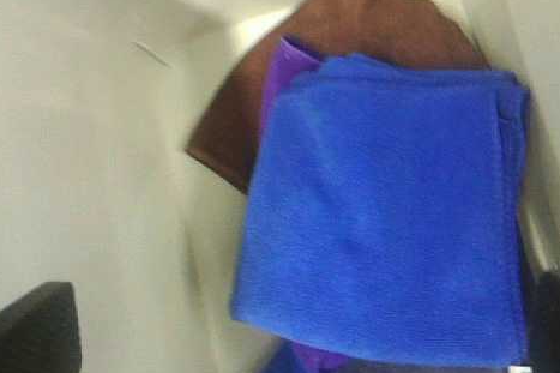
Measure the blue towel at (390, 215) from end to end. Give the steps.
Physical span: about 16.3 cm
Edge pixels: (375, 358), (407, 70)
Span in pixels = sqrt((407 - 375)^2 + (358 - 70)^2) = 290 px
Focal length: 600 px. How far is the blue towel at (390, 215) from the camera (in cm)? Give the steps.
Distance = focal length * physical span / span in pixels = 600 * 16.3 / 290 = 33.7 cm
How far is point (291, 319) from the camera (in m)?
0.312
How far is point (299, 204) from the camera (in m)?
0.329
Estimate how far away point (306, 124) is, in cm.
34.4
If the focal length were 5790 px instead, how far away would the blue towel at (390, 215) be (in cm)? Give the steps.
Distance = focal length * physical span / span in pixels = 5790 * 16.3 / 290 = 325.4 cm
